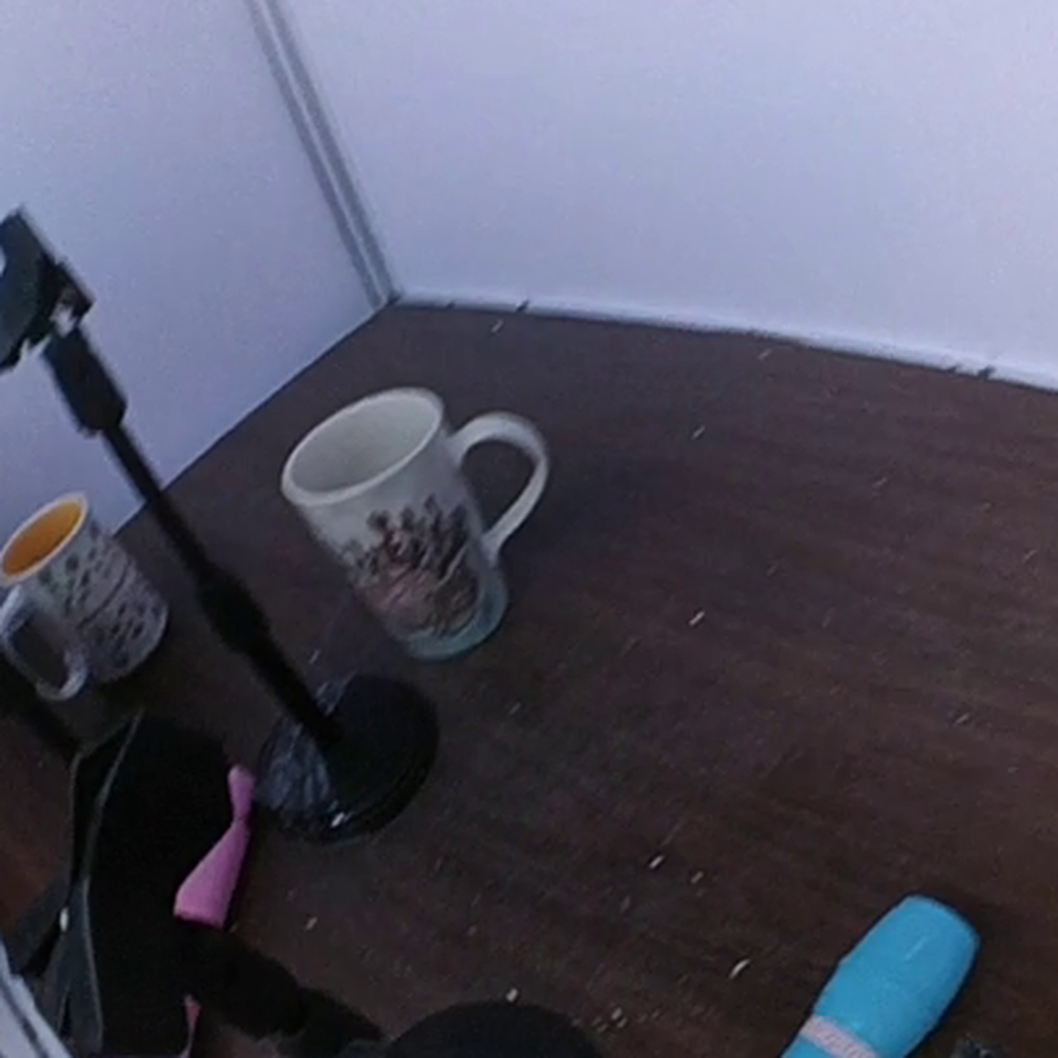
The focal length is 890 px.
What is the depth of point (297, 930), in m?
0.410
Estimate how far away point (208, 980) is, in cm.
19.0
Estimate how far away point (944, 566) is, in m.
0.486
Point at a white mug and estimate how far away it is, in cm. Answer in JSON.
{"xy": [375, 485], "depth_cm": 42.1}
